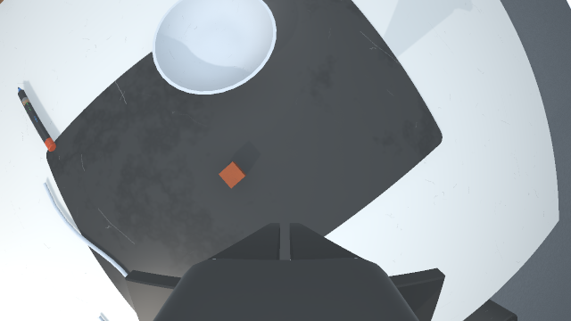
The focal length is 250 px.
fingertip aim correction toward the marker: 31.0 cm left; 7.7 cm up
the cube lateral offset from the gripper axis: 4.5 cm left
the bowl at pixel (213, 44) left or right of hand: left
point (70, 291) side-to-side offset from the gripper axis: 28.5 cm left
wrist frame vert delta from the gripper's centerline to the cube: 1.4 cm up
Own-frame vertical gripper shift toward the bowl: up
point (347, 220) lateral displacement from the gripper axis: 6.3 cm right
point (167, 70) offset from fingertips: 10.9 cm left; 10.9 cm up; 9.4 cm forward
